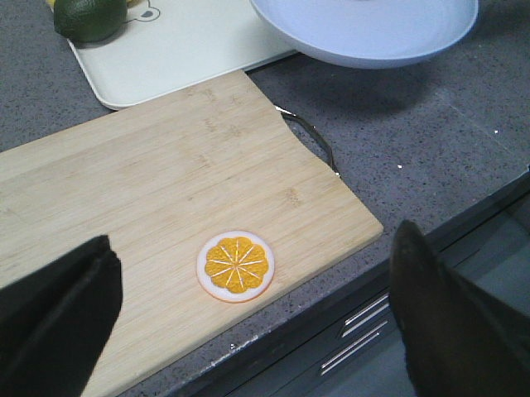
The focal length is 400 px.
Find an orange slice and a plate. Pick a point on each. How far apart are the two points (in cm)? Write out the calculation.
Orange slice: pixel (236, 260), depth ≈ 30.6 cm
Plate: pixel (352, 33), depth ≈ 40.4 cm
Difference across the image ≈ 23.2 cm
Depth difference = 40.4 − 30.6 = 9.8 cm
Total distance = √(difference across the image² + depth difference²) = √(23.2² + 9.8²) = 25.2 cm
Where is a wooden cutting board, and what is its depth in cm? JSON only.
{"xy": [197, 163], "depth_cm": 36.7}
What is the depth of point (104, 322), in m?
0.10
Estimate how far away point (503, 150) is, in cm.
40.1
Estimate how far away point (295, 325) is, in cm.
31.0
